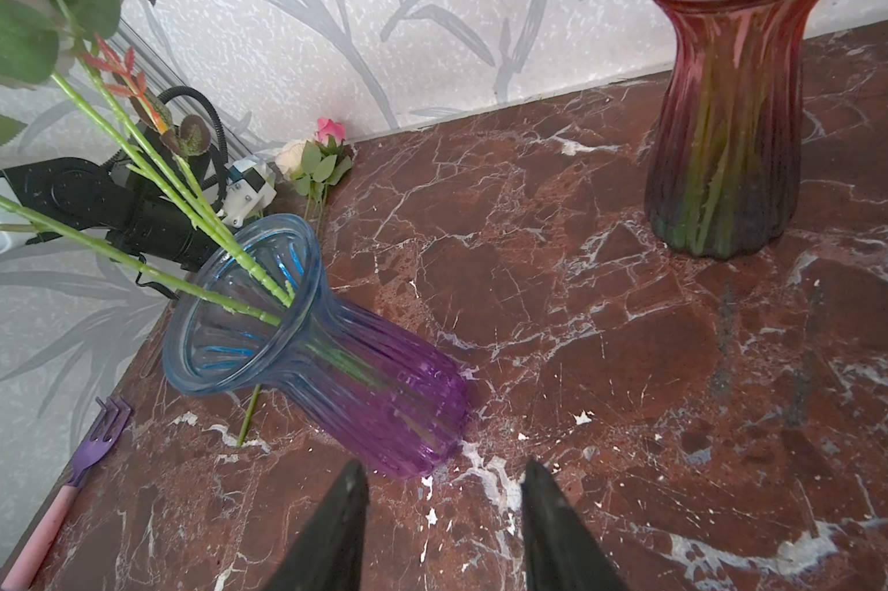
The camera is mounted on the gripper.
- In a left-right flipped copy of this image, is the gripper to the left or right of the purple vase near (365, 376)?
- left
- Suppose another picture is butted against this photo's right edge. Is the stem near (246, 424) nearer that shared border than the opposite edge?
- no
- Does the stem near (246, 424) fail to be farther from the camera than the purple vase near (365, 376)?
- no
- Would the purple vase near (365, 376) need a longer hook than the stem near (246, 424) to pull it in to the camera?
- no
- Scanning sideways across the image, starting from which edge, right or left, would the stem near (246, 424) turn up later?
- right
